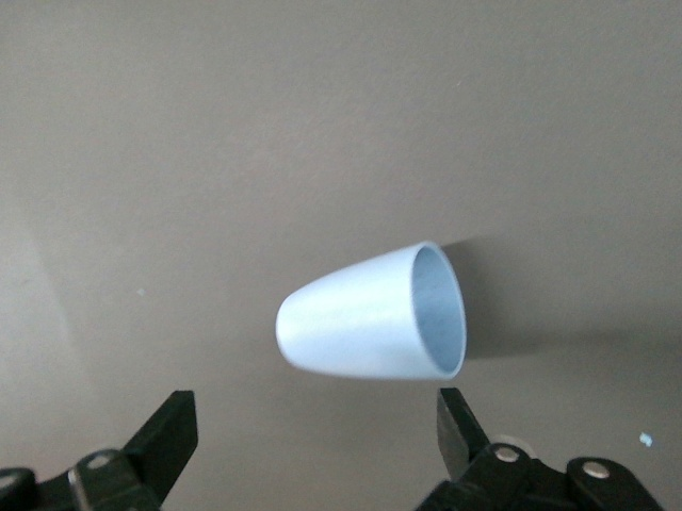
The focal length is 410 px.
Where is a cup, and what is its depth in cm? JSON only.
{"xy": [382, 318], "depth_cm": 21.9}
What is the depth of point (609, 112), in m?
0.21
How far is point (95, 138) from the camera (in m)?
0.38
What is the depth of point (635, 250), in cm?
22.2
